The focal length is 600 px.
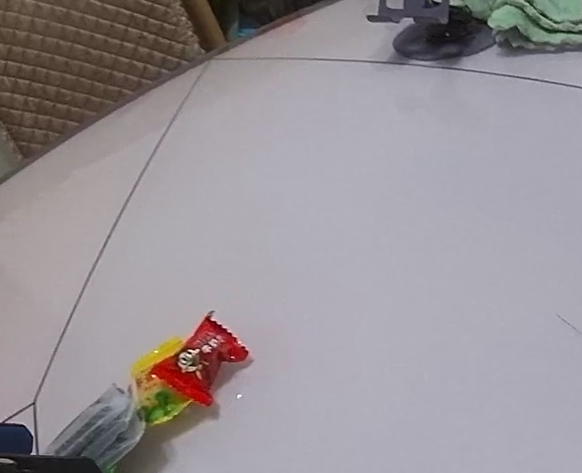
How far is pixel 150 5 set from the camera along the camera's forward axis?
1.06 m

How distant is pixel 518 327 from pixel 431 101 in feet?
0.65

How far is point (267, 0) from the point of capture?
1298mm

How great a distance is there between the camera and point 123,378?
0.975ft

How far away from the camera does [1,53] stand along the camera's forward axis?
1.02 m

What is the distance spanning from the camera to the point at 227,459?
0.24 meters

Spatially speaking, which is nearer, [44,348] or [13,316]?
[44,348]

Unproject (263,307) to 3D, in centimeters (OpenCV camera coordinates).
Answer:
(-1.4, 3.5, 29.8)

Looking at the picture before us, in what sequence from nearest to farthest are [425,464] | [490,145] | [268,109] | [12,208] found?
[425,464] < [490,145] < [268,109] < [12,208]

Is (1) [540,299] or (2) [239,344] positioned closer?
(1) [540,299]

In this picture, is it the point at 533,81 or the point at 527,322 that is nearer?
the point at 527,322

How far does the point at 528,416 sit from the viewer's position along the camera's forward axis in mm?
205

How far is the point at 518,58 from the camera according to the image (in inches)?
15.54

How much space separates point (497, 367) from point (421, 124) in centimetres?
19.0

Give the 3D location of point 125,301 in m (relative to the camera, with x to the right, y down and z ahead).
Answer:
(-0.098, 0.036, 0.344)

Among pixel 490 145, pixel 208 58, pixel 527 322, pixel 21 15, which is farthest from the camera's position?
pixel 21 15

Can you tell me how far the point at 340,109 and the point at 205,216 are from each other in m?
0.12

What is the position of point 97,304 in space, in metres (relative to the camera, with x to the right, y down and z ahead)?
(-0.119, 0.038, 0.353)

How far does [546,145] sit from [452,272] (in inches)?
4.27

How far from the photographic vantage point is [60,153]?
56.0 centimetres

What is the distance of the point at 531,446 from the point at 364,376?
0.254 feet

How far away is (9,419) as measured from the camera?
309 mm

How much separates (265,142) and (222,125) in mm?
62
